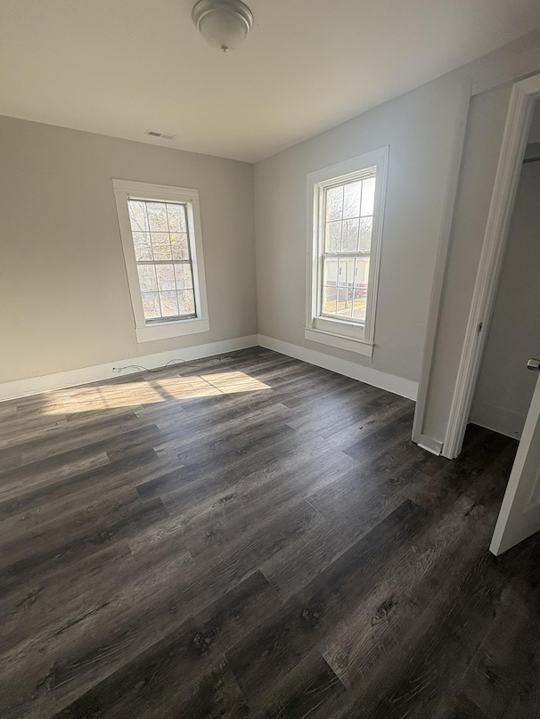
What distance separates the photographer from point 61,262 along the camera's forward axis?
334cm

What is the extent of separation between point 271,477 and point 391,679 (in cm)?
112

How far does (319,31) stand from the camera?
1827mm

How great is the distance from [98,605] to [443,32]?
3.57 m

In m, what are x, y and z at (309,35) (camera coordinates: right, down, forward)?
(0.24, -1.97, 1.86)

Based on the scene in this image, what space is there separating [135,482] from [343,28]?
3101mm

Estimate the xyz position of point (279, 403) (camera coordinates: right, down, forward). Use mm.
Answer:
(99, 447, 3057)

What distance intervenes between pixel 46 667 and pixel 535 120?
388cm

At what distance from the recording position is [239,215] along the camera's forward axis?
14.7ft

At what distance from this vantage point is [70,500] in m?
1.89

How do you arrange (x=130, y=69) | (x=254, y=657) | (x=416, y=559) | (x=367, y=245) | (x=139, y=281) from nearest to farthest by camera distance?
(x=254, y=657)
(x=416, y=559)
(x=130, y=69)
(x=367, y=245)
(x=139, y=281)

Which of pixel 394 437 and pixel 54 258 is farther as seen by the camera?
pixel 54 258

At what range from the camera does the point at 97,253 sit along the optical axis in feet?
11.6

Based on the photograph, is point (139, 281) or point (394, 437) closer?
point (394, 437)

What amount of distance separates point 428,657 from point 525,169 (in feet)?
9.44

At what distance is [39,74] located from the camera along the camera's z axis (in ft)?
7.20

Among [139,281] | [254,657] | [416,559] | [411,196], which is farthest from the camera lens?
[139,281]

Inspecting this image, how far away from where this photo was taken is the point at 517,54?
1.73m

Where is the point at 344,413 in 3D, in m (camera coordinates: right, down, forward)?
(0.70, 0.51, 2.81)

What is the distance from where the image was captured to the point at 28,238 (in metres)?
3.12

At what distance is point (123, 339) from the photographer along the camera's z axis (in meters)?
3.89

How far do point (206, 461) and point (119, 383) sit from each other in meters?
2.08

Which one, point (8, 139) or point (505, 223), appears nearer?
point (505, 223)
